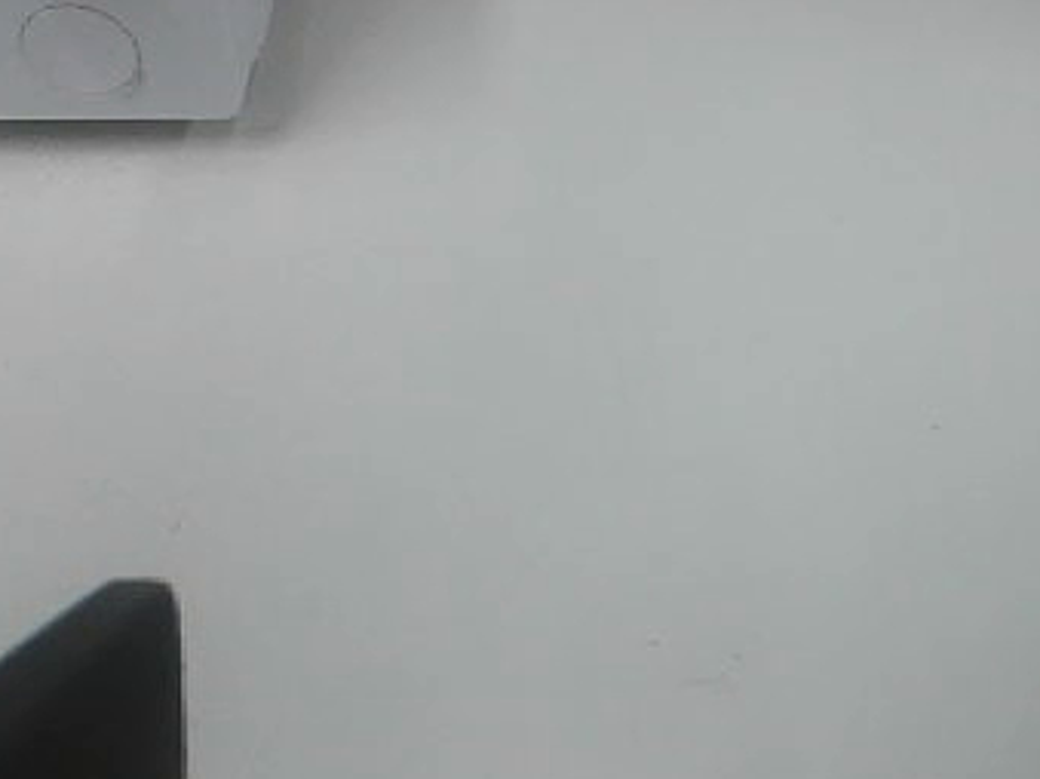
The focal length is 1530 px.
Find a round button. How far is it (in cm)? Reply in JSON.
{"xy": [78, 47], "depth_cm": 47.6}
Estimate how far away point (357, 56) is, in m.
0.548
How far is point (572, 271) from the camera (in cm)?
47.7
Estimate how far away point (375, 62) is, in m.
0.546
